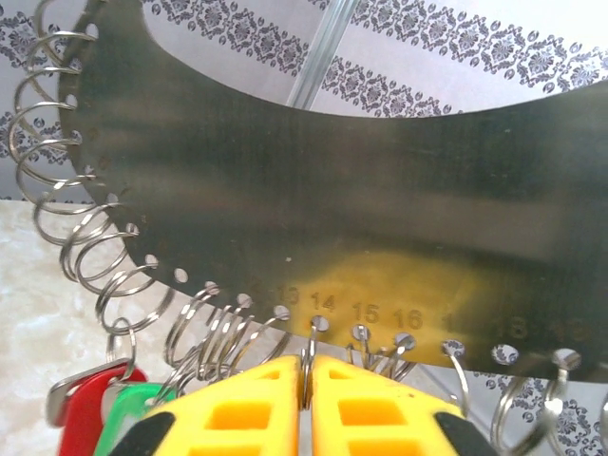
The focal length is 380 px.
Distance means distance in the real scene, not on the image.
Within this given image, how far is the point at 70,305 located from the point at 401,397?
0.443m

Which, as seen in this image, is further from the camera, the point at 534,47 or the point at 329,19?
the point at 329,19

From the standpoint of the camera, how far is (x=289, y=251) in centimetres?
8.0

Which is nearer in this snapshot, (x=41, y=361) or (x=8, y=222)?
(x=41, y=361)

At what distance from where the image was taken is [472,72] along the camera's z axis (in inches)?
22.98

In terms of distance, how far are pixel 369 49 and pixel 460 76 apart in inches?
7.84

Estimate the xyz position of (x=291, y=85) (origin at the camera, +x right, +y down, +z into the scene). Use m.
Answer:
(-0.028, -0.311, 0.795)

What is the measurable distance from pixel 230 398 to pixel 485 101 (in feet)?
2.052

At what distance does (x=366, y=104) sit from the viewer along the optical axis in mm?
718

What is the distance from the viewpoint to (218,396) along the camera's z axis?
7.1 cm

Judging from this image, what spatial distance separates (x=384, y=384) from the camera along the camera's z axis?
7.4 cm

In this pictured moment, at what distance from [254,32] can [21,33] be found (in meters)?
0.355

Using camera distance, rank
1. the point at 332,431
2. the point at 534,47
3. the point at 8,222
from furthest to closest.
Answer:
the point at 534,47 > the point at 8,222 > the point at 332,431

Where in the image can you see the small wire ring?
[312,347]

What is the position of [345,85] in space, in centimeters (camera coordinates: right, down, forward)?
(8.3, -29.5, 75.1)

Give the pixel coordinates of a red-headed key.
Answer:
(80, 418)

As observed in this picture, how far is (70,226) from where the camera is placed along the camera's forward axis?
0.531 m

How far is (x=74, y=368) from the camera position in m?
0.350

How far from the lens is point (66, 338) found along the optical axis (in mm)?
372
